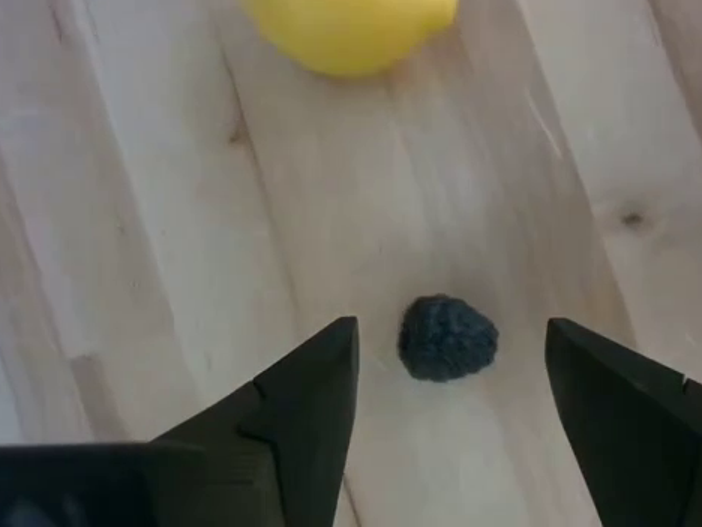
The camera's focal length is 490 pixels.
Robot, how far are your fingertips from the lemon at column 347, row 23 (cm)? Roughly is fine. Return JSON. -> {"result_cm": 8}
